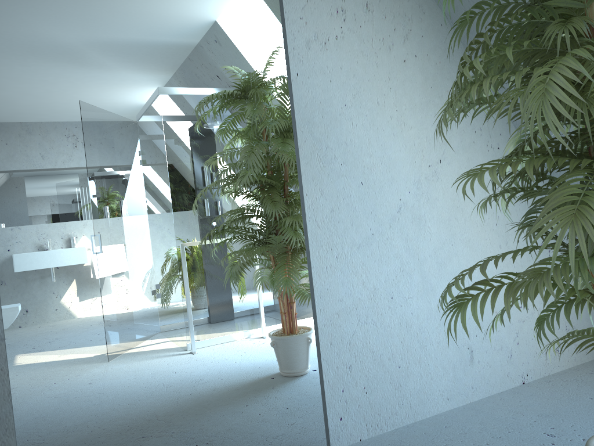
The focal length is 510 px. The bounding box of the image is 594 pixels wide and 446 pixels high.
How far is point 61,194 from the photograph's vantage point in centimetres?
170

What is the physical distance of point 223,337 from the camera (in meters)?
1.93

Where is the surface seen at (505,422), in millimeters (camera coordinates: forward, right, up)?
(2191, 888, -849)

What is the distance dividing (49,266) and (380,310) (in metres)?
1.32

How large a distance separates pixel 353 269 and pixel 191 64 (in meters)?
1.04

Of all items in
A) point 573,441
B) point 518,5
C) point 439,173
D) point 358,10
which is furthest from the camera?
point 439,173

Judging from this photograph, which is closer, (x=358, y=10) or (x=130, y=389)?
(x=130, y=389)

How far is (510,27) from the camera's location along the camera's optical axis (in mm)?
1434

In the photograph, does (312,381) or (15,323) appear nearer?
(15,323)

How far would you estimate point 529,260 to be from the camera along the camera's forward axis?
2664mm

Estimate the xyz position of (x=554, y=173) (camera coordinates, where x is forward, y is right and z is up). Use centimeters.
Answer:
(270, 135, 26)

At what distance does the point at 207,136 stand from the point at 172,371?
87cm

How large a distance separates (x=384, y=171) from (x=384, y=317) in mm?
641

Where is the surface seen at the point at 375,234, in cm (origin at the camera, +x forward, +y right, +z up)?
(224, 34, -5)

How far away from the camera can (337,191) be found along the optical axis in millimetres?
2159

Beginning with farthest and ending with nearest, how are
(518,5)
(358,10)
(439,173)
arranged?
(439,173) > (358,10) > (518,5)

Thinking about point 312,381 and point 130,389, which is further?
point 312,381

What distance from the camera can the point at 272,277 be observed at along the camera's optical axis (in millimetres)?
2030

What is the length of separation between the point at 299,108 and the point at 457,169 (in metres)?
0.87

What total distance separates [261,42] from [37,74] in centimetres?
83

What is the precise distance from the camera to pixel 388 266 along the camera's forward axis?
89.1 inches

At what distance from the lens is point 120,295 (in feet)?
5.81

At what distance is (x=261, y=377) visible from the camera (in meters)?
1.99
